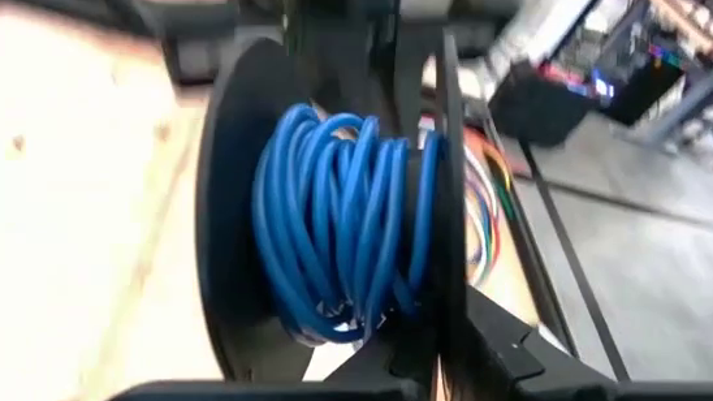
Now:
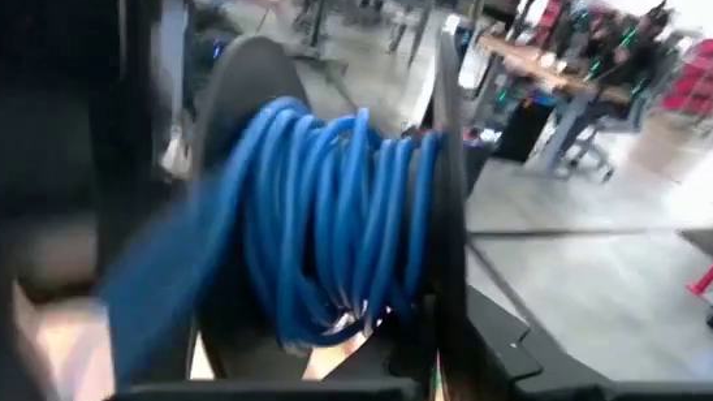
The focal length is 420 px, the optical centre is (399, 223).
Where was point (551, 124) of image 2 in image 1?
[675, 91]
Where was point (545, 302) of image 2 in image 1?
[603, 271]
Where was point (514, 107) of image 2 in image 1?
[643, 63]
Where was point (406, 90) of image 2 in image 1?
[529, 19]
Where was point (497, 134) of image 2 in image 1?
[610, 89]
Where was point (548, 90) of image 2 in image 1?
[689, 52]
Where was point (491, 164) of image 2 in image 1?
[593, 119]
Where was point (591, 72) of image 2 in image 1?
out of view
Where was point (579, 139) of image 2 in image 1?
[705, 117]
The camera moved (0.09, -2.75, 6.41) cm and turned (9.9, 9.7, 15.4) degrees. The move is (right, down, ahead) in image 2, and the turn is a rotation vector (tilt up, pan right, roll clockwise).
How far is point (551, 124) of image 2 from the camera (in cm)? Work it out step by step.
Match in image 1: (675, 91)
Lens distortion: small
Without the rotation = (675, 91) rotated by (-9.9, -9.7, -15.4) degrees = (544, 124)
Parallax in x = 544 − 551 = -7 px, too small to triangulate
Estimated depth ≈ 333.1 cm
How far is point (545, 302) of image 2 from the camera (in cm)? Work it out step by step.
Match in image 1: (603, 271)
Lens distortion: small
Without the rotation = (603, 271) rotated by (-9.9, -9.7, -15.4) degrees = (540, 295)
Parallax in y = 295 − 302 = -7 px, too small to triangulate
Estimated depth ≈ 195.5 cm
